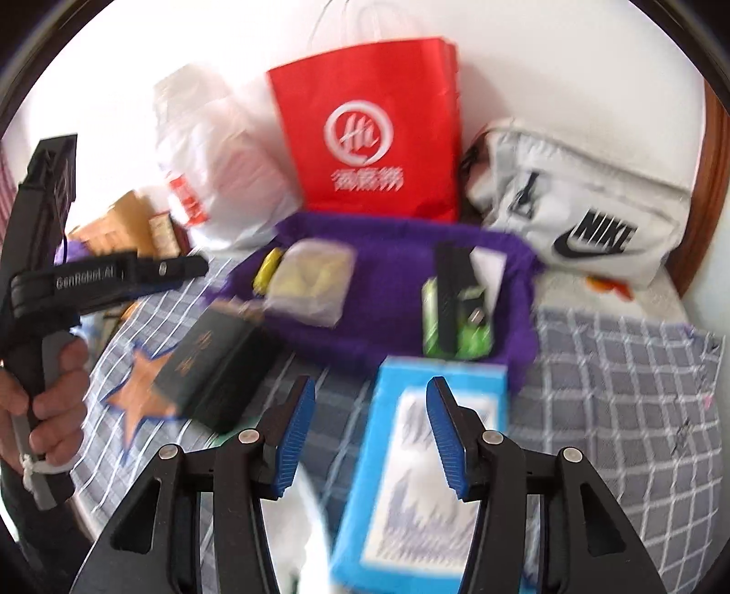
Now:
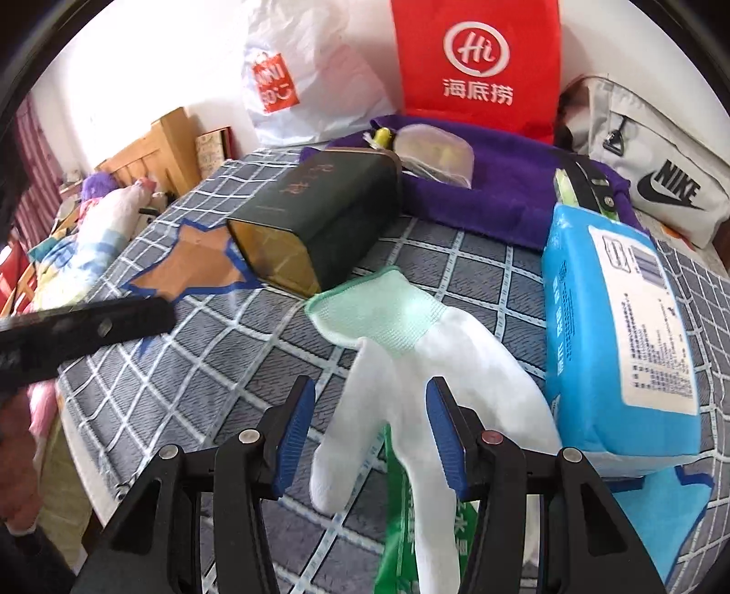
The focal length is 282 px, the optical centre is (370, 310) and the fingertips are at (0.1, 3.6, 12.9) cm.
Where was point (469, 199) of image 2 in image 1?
[323, 344]
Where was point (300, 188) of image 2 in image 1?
[189, 365]
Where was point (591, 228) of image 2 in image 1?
[404, 396]
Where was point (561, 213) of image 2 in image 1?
[382, 375]
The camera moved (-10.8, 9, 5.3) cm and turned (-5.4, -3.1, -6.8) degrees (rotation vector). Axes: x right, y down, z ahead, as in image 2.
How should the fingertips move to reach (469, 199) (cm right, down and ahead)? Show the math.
In image 1: (323, 344)
Lens distortion: too large to triangulate
Estimated depth ~ 19.5 cm
Right of the camera ~ 7.6 cm
Down from the camera ~ -8.5 cm
Offset = (right, down, depth) - fingertips = (7.6, -8.5, 19.5) - (0.1, 3.6, 12.9) = (7.5, -12.1, 6.6) cm
Would closing now pinch that exact spot? no
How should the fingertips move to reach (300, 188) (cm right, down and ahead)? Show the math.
In image 1: (189, 365)
Lens distortion: too large to triangulate
Estimated depth ~ 16.9 cm
Right of the camera ~ -4.6 cm
Down from the camera ~ -8.0 cm
Offset = (right, down, depth) - fingertips = (-4.6, -8.0, 16.9) - (0.1, 3.6, 12.9) = (-4.7, -11.6, 4.0) cm
Would closing now pinch that exact spot? no
